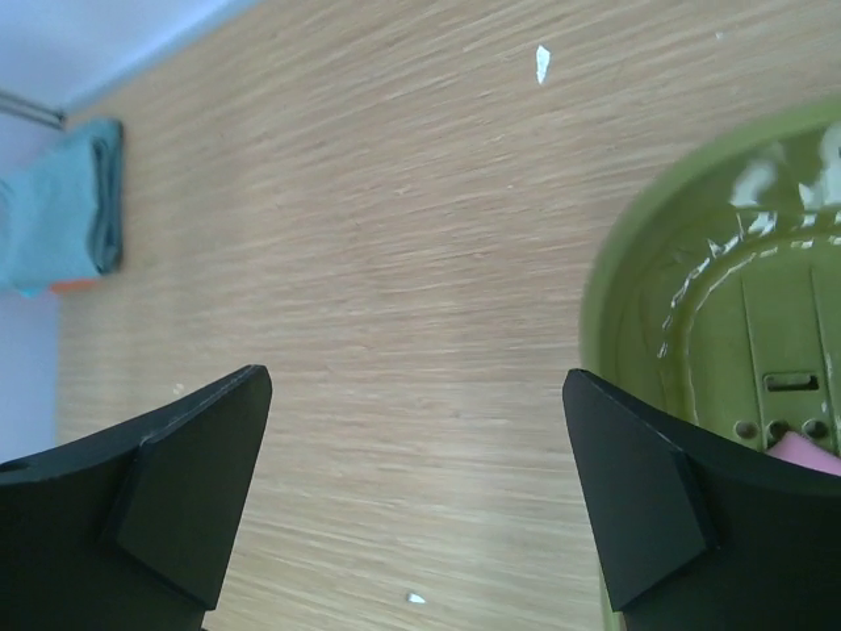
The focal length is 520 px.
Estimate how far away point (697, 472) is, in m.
0.078
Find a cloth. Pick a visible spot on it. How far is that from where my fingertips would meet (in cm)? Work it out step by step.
Where the fingertips would meet: at (412, 377), depth ~ 14.9 cm
Cloth: at (59, 203), depth ~ 71.4 cm
Ahead = object depth - fingertip depth = 71.4 - 14.9 = 56.5 cm
Right of the fingertips ~ -50.6 cm
Down from the fingertips ~ -17.5 cm
Total distance = sqrt(ahead**2 + right**2 + down**2) = sqrt(56.5**2 + (-50.6)**2 + (-17.5)**2) = 77.8 cm
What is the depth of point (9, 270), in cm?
74.7
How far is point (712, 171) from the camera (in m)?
0.177
